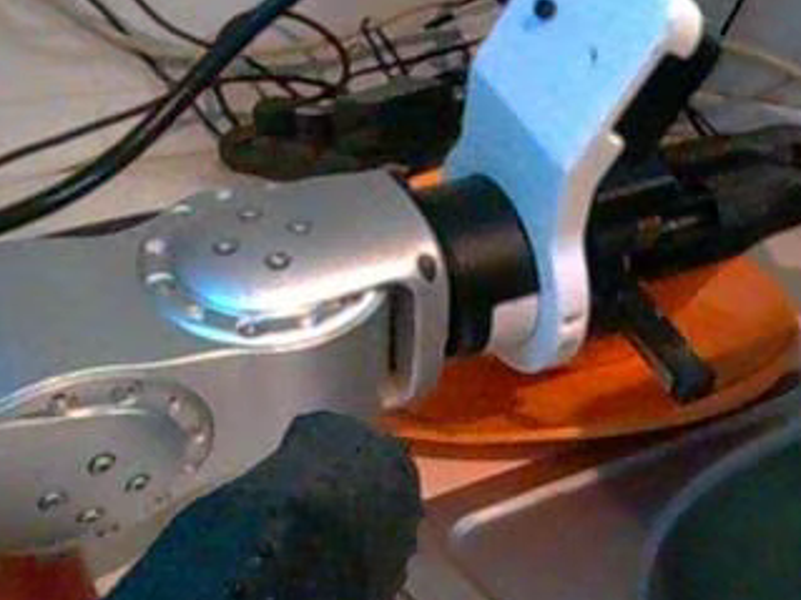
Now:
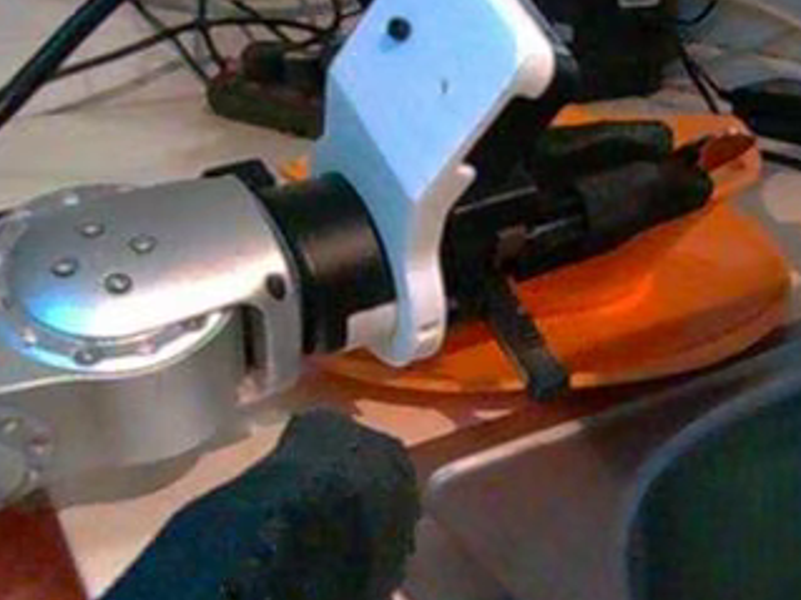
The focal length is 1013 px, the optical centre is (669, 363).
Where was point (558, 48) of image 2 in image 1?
moved
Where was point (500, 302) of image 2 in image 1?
moved
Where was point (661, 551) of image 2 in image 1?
[678, 595]
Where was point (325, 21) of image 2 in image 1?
[334, 76]
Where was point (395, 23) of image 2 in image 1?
moved
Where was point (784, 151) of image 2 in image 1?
hidden
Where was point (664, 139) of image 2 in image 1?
moved
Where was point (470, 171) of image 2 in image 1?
moved
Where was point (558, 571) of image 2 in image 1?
out of view
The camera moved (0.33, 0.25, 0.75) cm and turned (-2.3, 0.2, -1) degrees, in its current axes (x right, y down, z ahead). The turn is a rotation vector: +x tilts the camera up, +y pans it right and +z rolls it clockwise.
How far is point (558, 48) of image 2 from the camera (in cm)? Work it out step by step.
Match in image 1: it moved, so can't triangulate
Depth by eye ~ 23.1 cm
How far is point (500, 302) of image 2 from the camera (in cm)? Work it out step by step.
Match in image 1: it moved, so can't triangulate
Depth by eye ~ 31.0 cm
